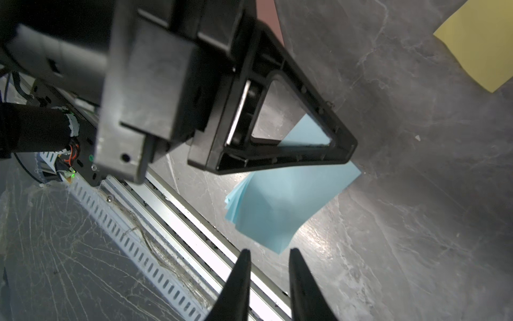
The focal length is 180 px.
- Along the approach direction, how far must the gripper still advance to reach the blue page at (309, 183)? Use millimetres.
- approx. 33 millimetres
- hmm, the blue page at (309, 183)... left of my hand or right?
- right
- Tell me the up/down offset of the blue page at (309, 183) relative to the end effector's line of sight in the wrist image. Use millimetres.
- up: 23 millimetres
